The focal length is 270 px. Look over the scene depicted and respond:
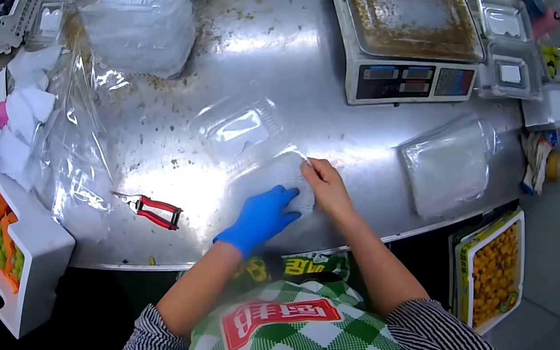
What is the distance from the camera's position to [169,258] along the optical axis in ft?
1.758

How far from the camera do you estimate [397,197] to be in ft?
1.824

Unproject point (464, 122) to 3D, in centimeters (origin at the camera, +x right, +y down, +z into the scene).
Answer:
(45.1, -11.5, 54.1)

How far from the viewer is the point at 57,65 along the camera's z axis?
19.81 inches

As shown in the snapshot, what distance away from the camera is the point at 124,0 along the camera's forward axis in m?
0.387

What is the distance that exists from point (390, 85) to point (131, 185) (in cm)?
58.8

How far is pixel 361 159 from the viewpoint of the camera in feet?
1.810

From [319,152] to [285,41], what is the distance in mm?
248

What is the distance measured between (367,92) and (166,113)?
418 millimetres

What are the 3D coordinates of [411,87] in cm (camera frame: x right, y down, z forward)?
(28.5, -17.9, 51.1)

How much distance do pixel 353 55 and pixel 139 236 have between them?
575 mm

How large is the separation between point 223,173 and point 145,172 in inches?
6.80

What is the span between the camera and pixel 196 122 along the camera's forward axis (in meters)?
0.526

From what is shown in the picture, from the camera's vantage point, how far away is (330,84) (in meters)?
0.540

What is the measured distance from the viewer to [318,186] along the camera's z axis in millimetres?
456

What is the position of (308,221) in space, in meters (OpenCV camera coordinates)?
(0.061, 0.099, 0.577)

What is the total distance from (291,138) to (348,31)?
0.794 ft

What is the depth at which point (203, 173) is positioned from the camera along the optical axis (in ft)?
1.753
